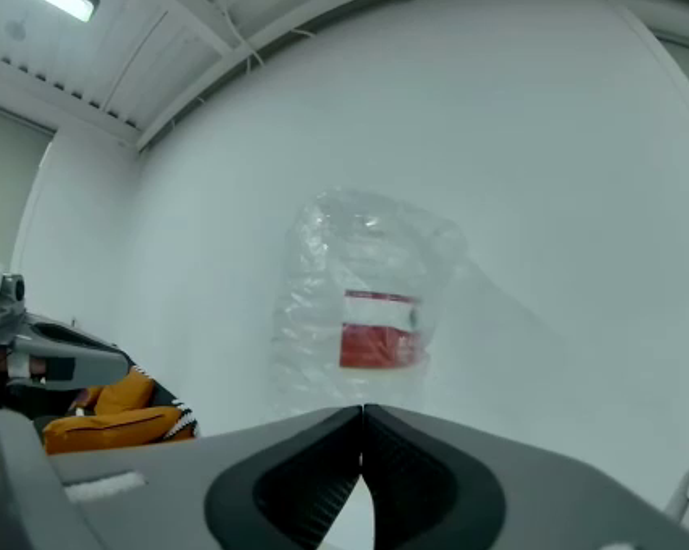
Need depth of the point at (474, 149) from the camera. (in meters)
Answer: 0.569
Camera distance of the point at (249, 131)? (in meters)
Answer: 1.105
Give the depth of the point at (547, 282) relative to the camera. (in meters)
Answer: 0.433
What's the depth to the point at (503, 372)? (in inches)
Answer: 17.3
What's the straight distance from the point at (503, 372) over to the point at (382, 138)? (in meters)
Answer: 0.737
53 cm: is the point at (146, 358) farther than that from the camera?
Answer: Yes.
